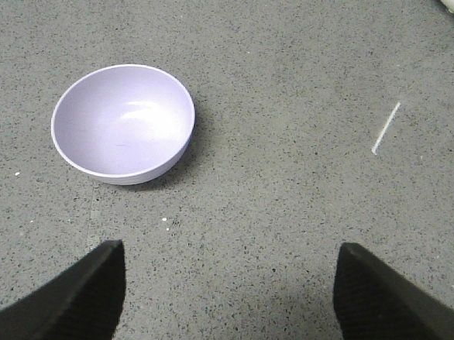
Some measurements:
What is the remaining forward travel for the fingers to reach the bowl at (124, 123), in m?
0.308 meters

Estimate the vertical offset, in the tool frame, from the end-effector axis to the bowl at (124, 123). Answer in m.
Down: 0.028 meters

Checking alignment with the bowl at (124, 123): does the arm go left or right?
Left

